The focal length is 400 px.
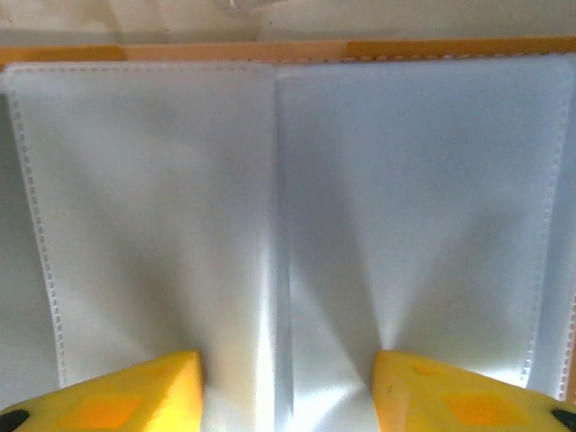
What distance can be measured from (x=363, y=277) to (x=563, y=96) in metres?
0.054

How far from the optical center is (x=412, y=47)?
3.09 inches

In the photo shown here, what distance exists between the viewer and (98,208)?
86 mm

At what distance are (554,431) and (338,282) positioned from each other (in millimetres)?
45

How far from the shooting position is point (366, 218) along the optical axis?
0.276 ft

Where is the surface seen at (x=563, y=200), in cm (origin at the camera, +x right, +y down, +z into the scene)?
(5.9, -0.3, 8.4)

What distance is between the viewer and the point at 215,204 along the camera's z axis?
8.4cm

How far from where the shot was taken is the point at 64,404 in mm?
65

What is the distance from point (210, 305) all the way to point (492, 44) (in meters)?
0.080

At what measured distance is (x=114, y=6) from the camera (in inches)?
3.13

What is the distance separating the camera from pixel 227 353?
92mm

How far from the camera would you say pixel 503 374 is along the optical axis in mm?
93

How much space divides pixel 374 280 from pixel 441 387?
0.082 ft

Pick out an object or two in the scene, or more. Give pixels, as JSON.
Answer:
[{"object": "clear pocket", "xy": [279, 226]}]

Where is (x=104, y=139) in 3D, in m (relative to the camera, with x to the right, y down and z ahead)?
(-0.038, -0.016, 0.081)
